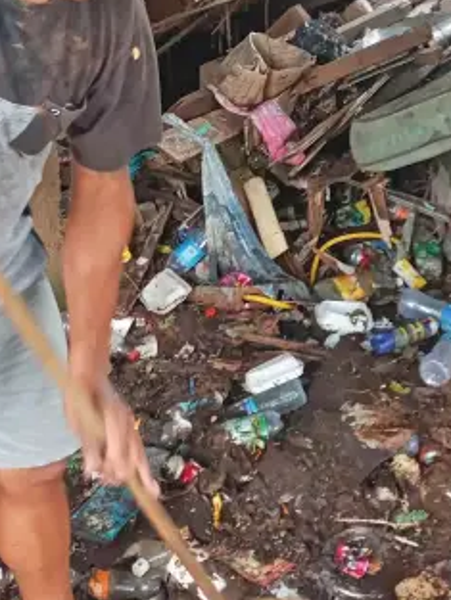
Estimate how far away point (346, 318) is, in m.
4.348
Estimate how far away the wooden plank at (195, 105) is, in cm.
477.7
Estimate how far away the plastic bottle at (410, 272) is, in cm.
458.2
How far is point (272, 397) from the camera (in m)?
3.865
